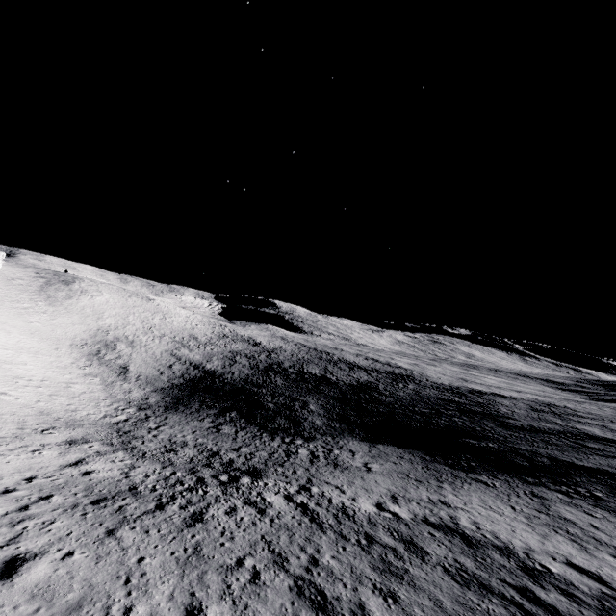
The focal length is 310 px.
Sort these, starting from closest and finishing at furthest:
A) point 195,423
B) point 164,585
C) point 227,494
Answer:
point 164,585
point 227,494
point 195,423

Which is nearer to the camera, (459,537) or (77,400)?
(459,537)

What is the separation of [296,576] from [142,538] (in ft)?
19.2

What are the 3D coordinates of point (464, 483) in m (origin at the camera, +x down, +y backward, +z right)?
(12.43, -21.80, 11.07)

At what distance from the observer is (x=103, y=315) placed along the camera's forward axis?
70.2 meters

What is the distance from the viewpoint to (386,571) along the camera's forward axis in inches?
431

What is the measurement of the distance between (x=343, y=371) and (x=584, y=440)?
4615 cm

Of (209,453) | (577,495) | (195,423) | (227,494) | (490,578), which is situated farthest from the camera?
(195,423)

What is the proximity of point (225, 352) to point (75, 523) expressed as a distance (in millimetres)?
64676

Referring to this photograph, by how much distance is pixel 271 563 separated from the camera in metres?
10.7

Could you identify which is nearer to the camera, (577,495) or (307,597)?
(307,597)

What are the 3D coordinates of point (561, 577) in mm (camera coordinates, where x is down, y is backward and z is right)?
(10019, -11430, 9412)

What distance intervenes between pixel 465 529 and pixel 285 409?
1249 inches

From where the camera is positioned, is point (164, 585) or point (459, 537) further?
point (459, 537)

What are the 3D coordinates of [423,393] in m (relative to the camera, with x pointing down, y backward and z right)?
(15.82, -57.22, 21.55)

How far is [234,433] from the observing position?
33250mm

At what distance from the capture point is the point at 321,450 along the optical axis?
2922 centimetres

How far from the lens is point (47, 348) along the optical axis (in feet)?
163

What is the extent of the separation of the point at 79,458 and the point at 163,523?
11.6m

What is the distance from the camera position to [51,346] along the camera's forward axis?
50844 mm

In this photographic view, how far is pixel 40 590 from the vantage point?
8016mm

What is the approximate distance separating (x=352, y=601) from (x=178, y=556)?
5875 mm

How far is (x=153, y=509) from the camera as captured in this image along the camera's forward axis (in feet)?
45.9
